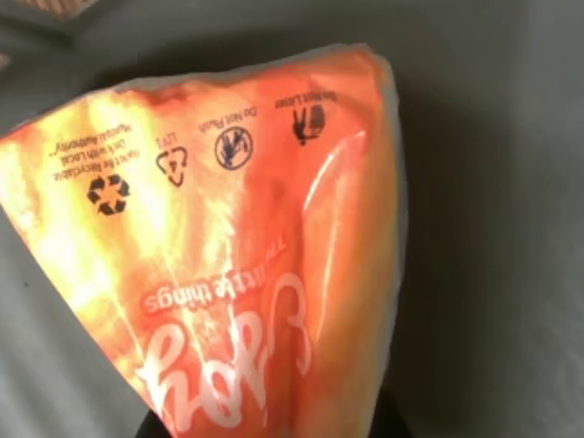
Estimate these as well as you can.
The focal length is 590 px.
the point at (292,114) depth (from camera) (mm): 68
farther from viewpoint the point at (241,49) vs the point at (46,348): point at (46,348)
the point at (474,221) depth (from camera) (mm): 88
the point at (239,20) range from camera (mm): 88
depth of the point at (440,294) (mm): 92
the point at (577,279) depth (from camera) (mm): 87
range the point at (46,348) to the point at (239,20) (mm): 72
